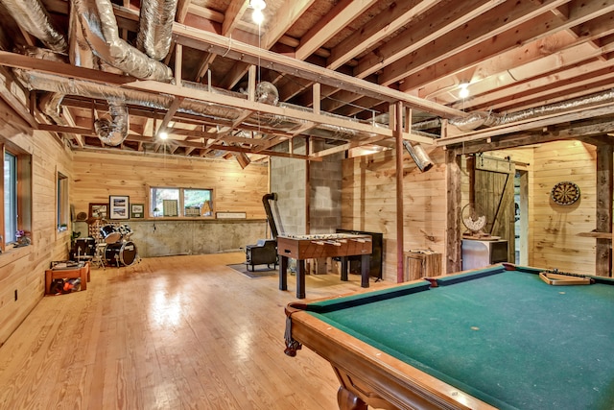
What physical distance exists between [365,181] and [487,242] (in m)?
2.36

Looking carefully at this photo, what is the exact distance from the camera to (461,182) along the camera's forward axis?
4996 mm

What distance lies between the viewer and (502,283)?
7.34 feet

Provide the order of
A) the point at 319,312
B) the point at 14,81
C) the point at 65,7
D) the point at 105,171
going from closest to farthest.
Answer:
1. the point at 319,312
2. the point at 65,7
3. the point at 14,81
4. the point at 105,171

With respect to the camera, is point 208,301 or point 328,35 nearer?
point 328,35

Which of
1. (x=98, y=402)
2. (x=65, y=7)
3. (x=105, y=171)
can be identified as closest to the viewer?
(x=98, y=402)

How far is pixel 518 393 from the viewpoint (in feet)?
2.96

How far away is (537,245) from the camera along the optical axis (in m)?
5.93

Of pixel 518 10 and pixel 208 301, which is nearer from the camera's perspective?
pixel 518 10

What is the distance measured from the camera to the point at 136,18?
2412mm

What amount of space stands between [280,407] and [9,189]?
4173 mm

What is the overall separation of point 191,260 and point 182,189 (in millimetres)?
2195

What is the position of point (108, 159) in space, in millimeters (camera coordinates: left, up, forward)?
(5040, 1147, 7816)

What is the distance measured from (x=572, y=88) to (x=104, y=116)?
7046mm

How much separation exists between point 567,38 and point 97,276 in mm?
7616

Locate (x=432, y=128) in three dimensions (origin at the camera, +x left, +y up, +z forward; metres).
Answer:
(-2.14, 1.31, 5.25)

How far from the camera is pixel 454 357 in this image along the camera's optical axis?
1.11m

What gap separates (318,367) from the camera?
251 cm

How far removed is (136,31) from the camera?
2.58m

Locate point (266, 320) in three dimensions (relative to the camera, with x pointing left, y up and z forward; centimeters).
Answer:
(47, -132, 353)

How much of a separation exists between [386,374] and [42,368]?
290cm

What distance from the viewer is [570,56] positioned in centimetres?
304

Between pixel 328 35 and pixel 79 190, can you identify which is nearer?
pixel 328 35
